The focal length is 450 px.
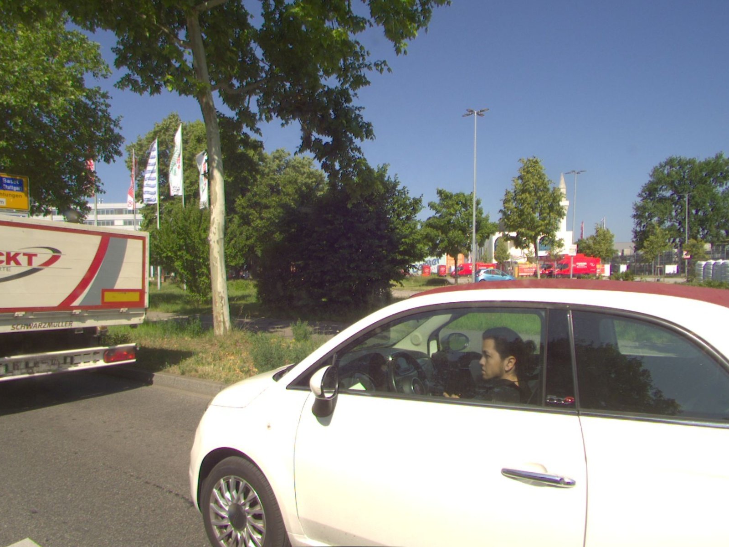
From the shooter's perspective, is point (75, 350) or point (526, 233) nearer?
point (75, 350)

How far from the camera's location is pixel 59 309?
5.15m

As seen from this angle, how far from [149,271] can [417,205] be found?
38.9 ft

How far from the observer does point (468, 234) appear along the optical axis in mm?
37930

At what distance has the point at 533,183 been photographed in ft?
65.9

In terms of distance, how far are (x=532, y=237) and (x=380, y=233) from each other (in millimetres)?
7927

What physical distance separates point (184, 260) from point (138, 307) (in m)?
15.2

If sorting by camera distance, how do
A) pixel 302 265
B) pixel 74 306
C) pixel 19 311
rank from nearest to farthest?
pixel 19 311 < pixel 74 306 < pixel 302 265

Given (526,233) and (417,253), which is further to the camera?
(526,233)

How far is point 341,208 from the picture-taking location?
14.9m

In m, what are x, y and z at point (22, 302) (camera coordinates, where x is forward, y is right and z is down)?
(5.14, -4.06, 0.33)

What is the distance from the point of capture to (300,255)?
15672 mm

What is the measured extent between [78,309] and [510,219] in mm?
18417

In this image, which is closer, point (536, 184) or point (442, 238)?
point (536, 184)

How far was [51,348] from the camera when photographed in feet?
21.6

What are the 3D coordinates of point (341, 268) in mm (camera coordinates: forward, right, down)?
(15057, -776, -157)

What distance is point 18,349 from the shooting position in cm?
742

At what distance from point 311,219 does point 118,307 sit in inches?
407

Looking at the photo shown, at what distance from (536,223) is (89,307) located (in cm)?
1937

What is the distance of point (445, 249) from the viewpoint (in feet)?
123

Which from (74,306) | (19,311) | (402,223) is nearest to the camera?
(19,311)

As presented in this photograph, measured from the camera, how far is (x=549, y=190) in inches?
804

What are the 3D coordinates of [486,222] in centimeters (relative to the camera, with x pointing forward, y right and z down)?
(3650, 979, -397)
